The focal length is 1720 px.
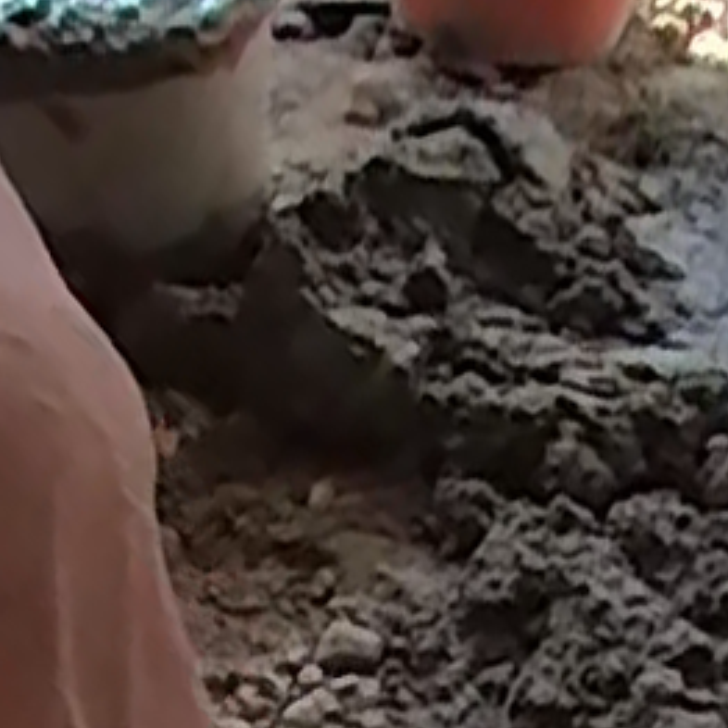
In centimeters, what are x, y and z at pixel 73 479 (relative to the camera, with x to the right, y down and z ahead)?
(-4.3, 1.7, 25.4)

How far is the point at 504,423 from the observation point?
0.919 m

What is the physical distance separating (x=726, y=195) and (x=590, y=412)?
0.287 metres

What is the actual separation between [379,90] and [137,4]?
418mm

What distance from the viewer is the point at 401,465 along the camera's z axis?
92.2 centimetres

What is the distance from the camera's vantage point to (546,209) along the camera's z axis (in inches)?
41.54

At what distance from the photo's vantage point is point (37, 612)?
23.9cm

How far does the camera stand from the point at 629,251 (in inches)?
40.97

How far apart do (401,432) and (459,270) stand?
0.135m

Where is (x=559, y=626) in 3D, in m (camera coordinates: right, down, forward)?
(0.093, 0.124, 0.801)

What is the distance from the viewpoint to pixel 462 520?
876mm

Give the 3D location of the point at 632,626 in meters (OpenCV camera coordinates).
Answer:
(0.123, 0.120, 0.779)

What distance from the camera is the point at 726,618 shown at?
0.831 meters

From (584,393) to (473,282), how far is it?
118mm

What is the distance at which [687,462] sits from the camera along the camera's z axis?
92.0 centimetres

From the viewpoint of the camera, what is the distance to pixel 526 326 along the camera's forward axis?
0.988m
